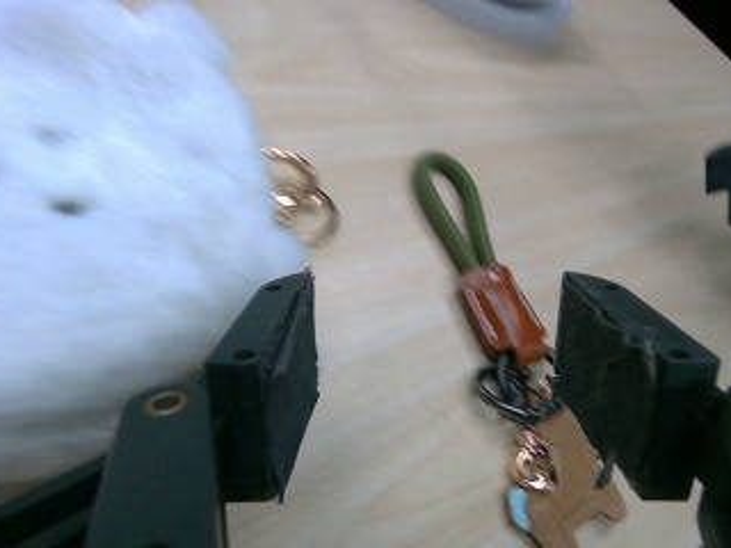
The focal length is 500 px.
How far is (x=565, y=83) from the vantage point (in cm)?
32.6

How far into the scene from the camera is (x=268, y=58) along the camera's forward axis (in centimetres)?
22.7

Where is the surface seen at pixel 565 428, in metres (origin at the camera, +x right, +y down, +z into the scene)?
(0.069, 0.053, 0.167)

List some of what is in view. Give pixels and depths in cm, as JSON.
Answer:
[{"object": "plush", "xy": [60, 229], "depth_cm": 12.3}]

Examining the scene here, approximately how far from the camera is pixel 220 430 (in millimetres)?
71

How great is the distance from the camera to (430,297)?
184mm

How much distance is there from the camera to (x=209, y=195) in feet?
0.451

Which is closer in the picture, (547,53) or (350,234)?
(350,234)

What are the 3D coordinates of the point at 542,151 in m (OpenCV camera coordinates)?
(0.098, -0.068, 0.268)

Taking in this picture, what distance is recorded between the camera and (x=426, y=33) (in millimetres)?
293

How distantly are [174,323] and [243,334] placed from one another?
0.160 feet

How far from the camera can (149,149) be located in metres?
0.141

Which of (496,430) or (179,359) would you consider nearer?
(179,359)

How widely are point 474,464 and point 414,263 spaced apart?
0.075 metres

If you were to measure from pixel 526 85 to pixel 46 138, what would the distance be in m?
0.264

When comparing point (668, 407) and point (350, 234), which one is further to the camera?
point (350, 234)

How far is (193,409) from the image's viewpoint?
0.222ft

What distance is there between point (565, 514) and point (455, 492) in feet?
0.120
